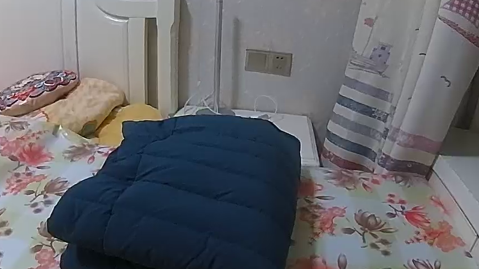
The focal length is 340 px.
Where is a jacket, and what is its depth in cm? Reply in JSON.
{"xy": [186, 214], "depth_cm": 34.9}
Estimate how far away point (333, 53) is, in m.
1.223
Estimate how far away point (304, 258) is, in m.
0.450
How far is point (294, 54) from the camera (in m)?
1.251
